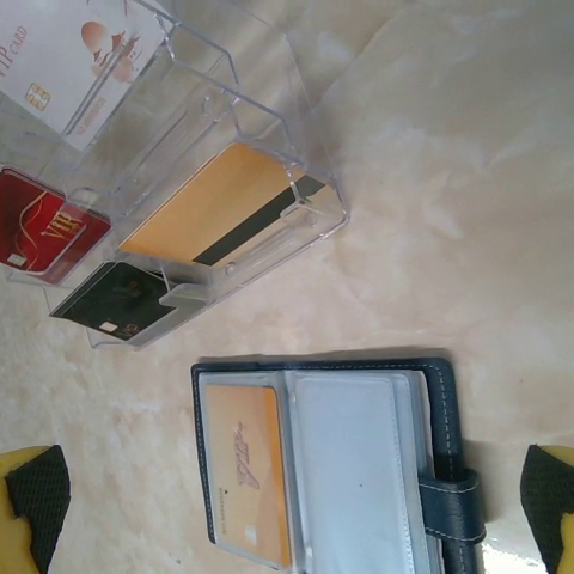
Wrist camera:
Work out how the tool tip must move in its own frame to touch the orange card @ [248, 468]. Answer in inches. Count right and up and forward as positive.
[-1, -4, 4]

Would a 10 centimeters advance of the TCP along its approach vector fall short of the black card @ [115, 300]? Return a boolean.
true

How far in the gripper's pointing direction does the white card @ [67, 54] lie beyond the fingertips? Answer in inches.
6

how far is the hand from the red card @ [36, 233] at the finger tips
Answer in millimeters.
229

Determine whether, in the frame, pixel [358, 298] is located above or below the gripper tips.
above

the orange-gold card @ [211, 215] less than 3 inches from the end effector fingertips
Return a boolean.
false

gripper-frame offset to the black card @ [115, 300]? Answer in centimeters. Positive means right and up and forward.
[-10, -5, 17]

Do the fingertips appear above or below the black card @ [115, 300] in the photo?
below

